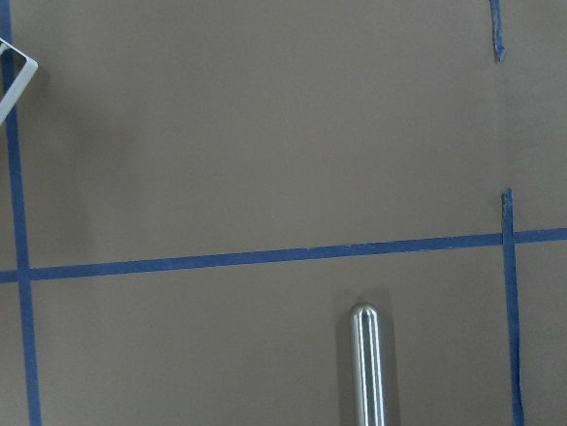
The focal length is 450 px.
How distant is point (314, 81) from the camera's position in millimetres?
368

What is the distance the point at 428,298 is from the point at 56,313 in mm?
306

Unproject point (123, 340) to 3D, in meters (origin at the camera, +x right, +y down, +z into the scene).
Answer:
(-0.131, 0.104, 0.371)

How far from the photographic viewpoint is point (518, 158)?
0.369m

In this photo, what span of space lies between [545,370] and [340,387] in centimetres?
17.1

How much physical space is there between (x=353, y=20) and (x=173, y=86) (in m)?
0.155

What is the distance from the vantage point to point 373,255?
1.214 ft

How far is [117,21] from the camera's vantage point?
368mm

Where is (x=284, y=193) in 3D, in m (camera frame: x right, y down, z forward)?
(0.001, -0.016, 0.369)

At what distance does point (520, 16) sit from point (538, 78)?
53mm

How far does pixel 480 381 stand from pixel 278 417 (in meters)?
0.170

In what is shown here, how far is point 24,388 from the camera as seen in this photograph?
0.372 meters

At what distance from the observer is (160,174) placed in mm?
369

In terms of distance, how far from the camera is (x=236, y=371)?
0.371 m

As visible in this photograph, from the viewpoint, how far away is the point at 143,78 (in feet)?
1.208

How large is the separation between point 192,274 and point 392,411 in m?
0.201

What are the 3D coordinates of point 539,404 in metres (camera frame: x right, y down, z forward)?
(0.214, 0.159, 0.371)

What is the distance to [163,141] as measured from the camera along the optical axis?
36.9cm
